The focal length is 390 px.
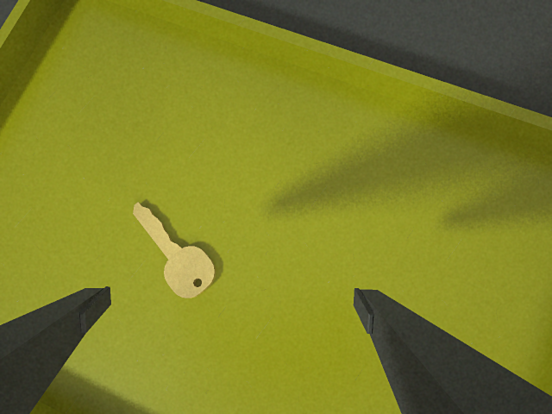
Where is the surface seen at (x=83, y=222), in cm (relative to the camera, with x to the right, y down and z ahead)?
(-9.4, 0.8, 19.1)

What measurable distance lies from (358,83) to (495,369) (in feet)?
0.49

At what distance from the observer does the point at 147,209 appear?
187 millimetres

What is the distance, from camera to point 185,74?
0.672ft

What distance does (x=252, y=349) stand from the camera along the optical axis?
0.17 m

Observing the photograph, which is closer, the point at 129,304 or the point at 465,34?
the point at 129,304

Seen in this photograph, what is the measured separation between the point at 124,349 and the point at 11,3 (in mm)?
211

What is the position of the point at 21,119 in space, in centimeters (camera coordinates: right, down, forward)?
(-13.5, -4.6, 20.6)

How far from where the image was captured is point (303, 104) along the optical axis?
197 mm

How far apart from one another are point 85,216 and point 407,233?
155mm

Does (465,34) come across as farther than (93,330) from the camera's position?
Yes

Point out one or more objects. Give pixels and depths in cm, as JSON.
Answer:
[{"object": "key", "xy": [178, 258], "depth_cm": 18.0}, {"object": "tray", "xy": [266, 201], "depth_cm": 18.7}]

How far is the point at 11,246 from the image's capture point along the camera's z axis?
0.626 feet

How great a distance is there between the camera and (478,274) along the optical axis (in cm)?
17.3

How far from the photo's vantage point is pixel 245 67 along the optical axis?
0.667ft

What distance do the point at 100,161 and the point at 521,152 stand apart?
0.20m

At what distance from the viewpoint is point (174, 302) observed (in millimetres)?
179
